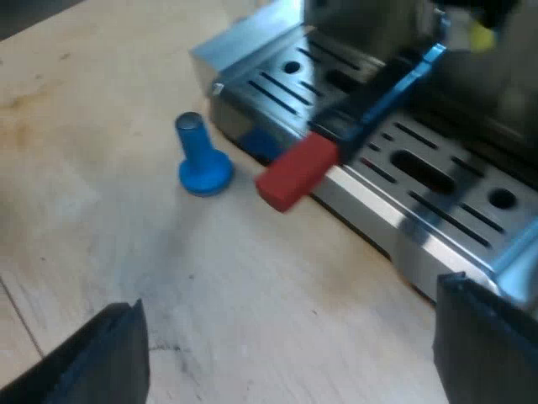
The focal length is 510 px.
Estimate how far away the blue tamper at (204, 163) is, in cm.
47.1
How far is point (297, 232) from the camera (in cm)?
43.5
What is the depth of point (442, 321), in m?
0.106
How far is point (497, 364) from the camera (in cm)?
8.4
